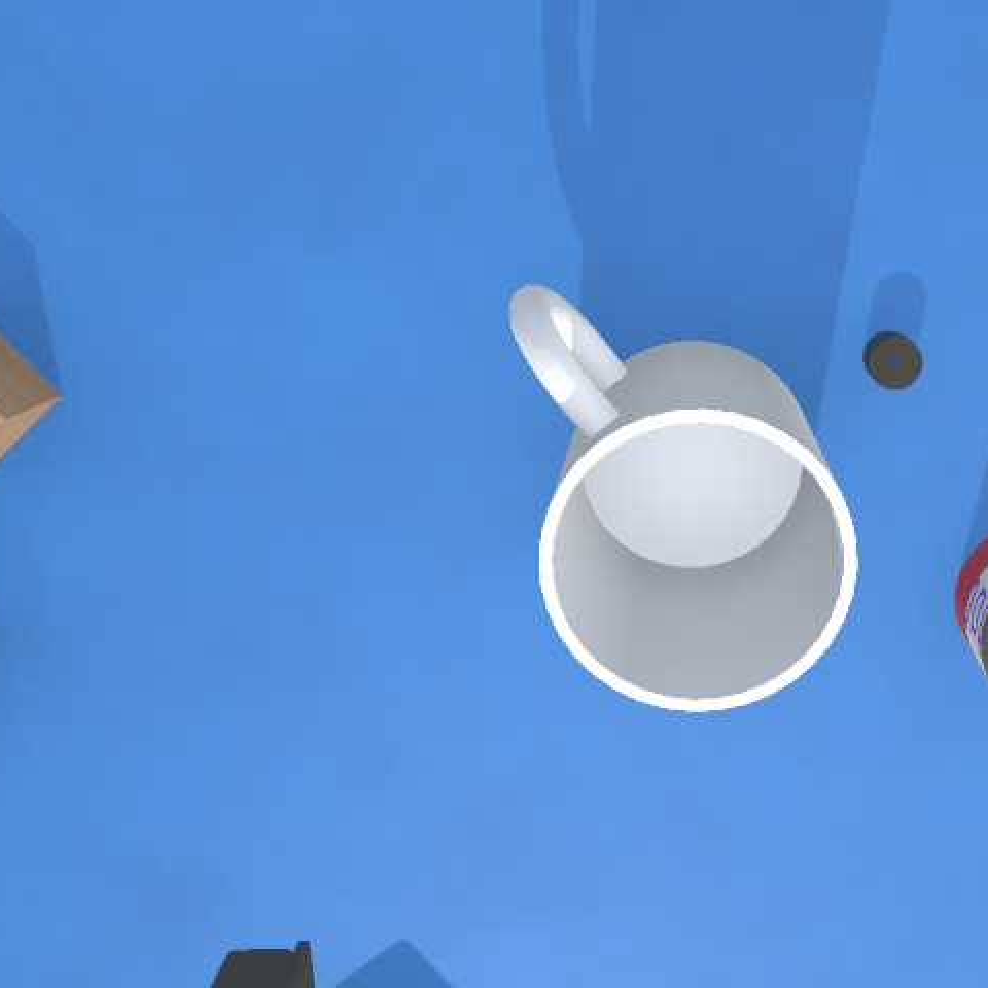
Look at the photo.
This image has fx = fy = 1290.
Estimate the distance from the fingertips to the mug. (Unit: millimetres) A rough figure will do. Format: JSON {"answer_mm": 280}
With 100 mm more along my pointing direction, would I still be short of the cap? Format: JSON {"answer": true}
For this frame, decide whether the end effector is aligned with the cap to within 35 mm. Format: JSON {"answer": false}
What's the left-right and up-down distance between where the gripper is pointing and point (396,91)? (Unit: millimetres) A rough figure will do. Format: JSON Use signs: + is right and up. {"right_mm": -75, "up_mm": 88}
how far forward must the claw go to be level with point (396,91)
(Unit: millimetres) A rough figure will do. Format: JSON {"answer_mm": 284}
